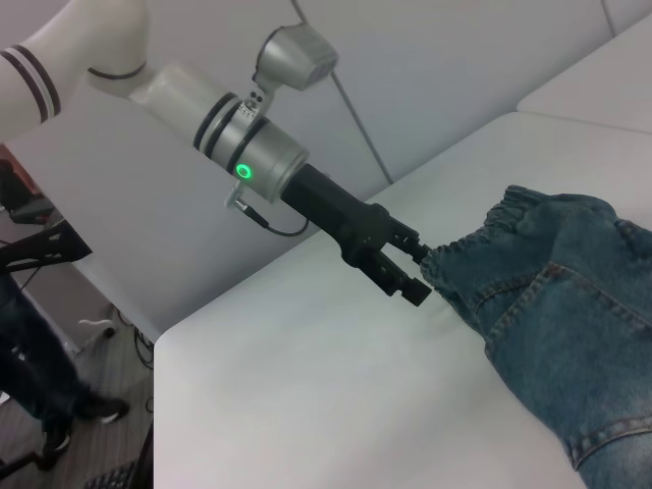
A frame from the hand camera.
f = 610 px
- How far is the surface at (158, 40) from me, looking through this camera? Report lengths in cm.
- 72.6 cm.
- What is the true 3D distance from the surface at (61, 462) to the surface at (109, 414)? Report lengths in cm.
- 20.9 cm.
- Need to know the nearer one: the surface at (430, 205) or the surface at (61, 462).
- The surface at (430, 205).
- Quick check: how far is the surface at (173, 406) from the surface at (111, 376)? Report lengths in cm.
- 192.9 cm.
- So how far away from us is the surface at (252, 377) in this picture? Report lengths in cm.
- 63.2 cm.
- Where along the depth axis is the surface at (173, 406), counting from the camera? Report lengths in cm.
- 66.3 cm.
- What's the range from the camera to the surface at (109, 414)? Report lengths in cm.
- 210.8 cm.
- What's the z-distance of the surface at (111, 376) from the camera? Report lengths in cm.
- 243.0 cm.
